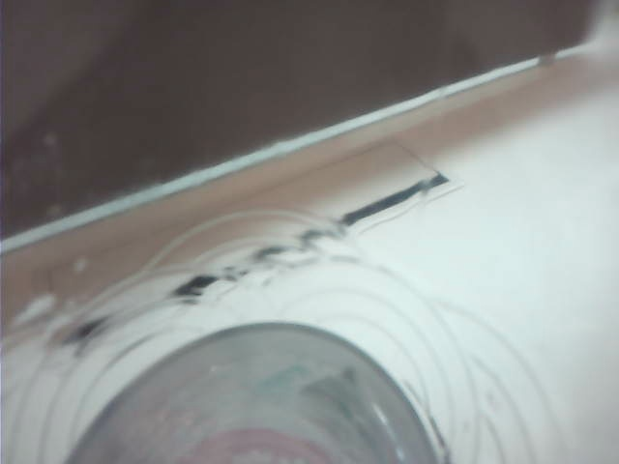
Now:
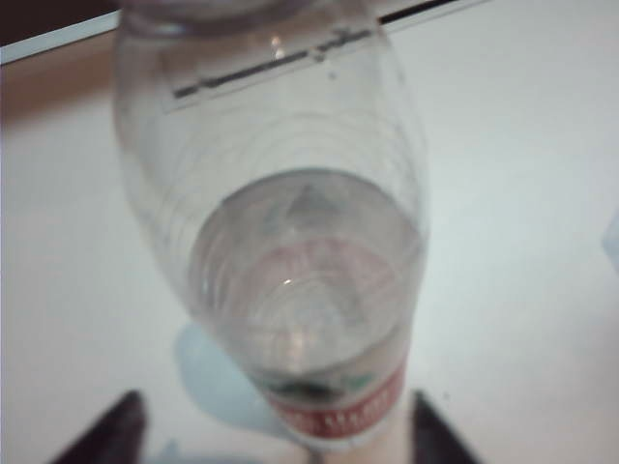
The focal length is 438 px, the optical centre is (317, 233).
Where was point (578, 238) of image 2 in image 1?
out of view
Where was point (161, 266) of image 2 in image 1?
out of view
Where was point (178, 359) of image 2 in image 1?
out of view
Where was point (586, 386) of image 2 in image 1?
out of view
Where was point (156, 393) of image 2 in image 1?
out of view
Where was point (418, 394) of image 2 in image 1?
out of view
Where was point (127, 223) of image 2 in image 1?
out of view
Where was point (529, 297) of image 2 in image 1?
out of view
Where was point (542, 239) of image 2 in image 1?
out of view
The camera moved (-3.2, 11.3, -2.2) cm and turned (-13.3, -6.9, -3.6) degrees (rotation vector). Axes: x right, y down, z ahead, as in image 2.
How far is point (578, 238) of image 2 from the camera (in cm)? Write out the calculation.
Match in image 1: out of view, so can't triangulate
Depth by eye ≈ 25.2 cm
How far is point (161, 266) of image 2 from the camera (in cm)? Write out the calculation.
Match in image 1: out of view, so can't triangulate
Depth by eye ≈ 27.6 cm
